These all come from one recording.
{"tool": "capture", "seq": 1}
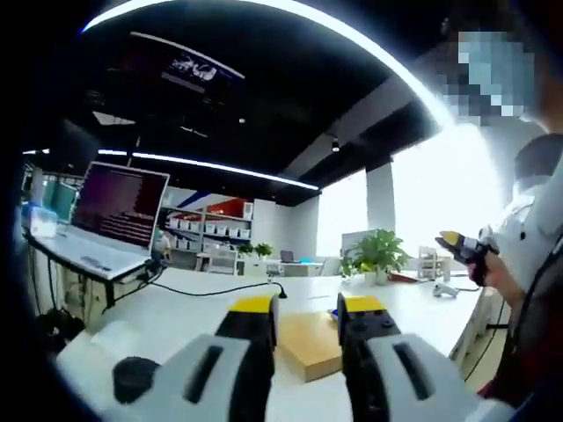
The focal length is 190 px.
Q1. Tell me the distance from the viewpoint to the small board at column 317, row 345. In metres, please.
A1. 0.25 metres.

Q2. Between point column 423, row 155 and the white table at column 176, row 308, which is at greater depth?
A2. Point column 423, row 155.

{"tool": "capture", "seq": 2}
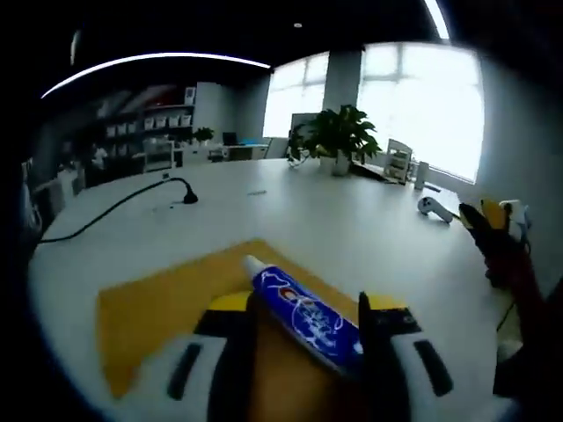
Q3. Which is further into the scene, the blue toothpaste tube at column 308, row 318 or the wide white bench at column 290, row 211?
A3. The wide white bench.

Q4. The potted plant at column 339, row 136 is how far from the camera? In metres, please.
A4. 0.82 metres.

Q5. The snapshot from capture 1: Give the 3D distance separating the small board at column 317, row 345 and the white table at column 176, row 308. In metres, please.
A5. 0.35 metres.

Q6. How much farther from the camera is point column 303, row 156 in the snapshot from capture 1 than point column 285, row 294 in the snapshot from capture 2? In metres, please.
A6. 3.84 metres.

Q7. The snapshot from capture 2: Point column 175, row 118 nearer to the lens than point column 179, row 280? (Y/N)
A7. N.

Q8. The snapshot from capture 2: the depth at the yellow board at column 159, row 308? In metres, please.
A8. 0.11 metres.

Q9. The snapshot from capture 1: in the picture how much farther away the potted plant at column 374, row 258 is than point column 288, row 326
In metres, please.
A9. 0.79 metres.

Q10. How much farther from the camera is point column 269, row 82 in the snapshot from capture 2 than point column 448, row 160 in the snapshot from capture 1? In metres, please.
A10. 1.47 metres.

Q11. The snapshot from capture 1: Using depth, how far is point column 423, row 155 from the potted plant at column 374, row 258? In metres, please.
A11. 2.44 metres.

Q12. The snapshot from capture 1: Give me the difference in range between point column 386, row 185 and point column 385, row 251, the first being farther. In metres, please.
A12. 2.01 metres.

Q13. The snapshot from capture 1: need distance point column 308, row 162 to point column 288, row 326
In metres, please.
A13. 4.12 metres.

